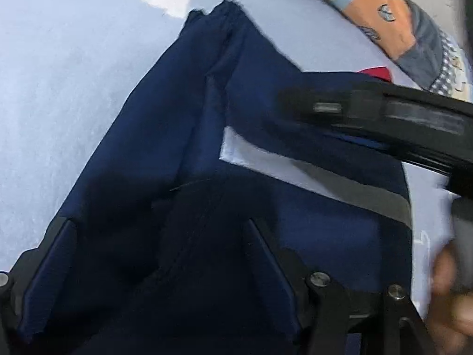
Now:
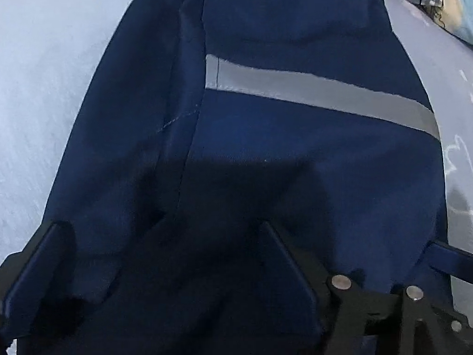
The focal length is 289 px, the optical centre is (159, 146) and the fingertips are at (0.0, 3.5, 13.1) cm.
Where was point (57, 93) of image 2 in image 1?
[72, 110]
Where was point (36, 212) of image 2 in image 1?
[33, 226]
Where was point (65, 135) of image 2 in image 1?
[76, 159]
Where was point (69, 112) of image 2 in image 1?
[81, 135]
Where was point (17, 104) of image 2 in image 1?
[31, 109]
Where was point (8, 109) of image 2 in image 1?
[20, 111]
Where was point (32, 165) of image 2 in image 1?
[37, 177]
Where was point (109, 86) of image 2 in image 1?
[131, 128]
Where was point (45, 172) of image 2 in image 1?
[48, 188]
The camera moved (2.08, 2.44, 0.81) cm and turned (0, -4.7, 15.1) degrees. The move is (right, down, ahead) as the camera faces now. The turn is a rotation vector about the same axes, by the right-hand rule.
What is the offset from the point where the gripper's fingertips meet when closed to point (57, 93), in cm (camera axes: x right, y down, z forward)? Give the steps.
Match in image 1: (72, 110)
Lens distortion: small
With the camera's turn undone = (72, 110) rotated by (0, 4.7, -15.1) degrees = (91, 131)
Parallax in y = 131 − 93 = 38 px
Pixels from centre = 131 − 146 = -15 px
Depth = (focal length × move down − pixels from centre × move ahead) / parallax = (289 × 2.44 − (-15) × 0.81) / 38 = (705.16 − (-12.15)) / 38 = 717.31 / 38 = 18.9 cm
Right of the camera ≈ -7.0 cm
Down from the camera ≈ -3.6 cm
Offset = (right, down, depth) − fingertips = (-7.0, -3.6, 18.9) − (0.0, 3.5, 13.1) = (-7.0, -7.1, 5.8) cm
Between the fingers? no
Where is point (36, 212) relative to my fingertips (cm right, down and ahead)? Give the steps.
Match in image 1: (33, 226)
Lens distortion: noticeable, but triangulation still works here
With the camera's turn undone = (33, 226) rotated by (0, 4.7, -15.1) degrees = (84, 250)
Parallax in x = 84 − 36 = 48 px
Pixels from centre = 84 − 159 = -75 px
Depth = (focal length × move right − pixels from centre × move ahead) / parallax = (289 × 2.08 − (-75) × 0.81) / 48 = (601.12 − (-60.75)) / 48 = 661.87 / 48 = 13.8 cm
Right of the camera ≈ -6.4 cm
Down from the camera ≈ 3.4 cm
Offset = (right, down, depth) − fingertips = (-6.4, 3.4, 13.8) − (0.0, 3.5, 13.1) = (-6.4, -0.1, 0.7) cm
Between the fingers? no
